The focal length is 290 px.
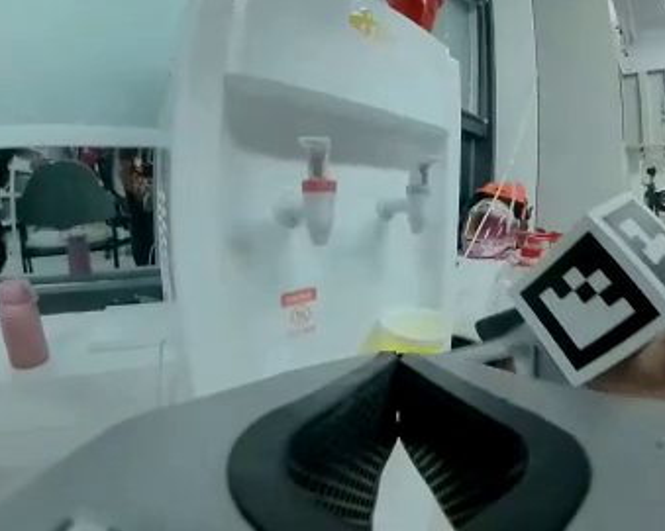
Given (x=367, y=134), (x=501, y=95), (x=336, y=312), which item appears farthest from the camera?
(x=501, y=95)

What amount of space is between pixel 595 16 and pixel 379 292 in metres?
1.72

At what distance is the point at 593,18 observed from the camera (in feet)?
2.46

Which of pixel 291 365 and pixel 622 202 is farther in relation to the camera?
pixel 291 365

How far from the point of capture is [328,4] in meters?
0.17

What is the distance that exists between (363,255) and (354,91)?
157 mm

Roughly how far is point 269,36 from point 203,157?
0.09 m

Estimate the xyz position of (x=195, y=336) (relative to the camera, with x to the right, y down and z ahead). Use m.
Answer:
(-0.086, 0.045, 0.185)

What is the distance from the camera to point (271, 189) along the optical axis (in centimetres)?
22.8

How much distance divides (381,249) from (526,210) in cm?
131.0

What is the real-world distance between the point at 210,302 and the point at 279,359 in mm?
98

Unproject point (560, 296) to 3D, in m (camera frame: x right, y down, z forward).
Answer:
(0.112, 0.020, 0.122)

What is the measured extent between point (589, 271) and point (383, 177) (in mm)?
217

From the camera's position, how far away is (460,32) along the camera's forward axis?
3.955ft

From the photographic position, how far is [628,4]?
2.04 m

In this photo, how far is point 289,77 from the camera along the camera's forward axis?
179 mm

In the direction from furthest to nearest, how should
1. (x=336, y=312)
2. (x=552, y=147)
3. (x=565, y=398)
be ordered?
(x=552, y=147)
(x=336, y=312)
(x=565, y=398)

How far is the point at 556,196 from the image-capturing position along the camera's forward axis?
1.15 m

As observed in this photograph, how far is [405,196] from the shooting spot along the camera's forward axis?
310 millimetres

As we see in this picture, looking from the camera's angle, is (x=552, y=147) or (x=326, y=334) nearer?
(x=326, y=334)

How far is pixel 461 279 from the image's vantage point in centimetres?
104.9

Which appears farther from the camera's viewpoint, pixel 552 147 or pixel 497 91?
pixel 497 91

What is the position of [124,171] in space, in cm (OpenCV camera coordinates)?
(-59.7, -23.9, 74.9)
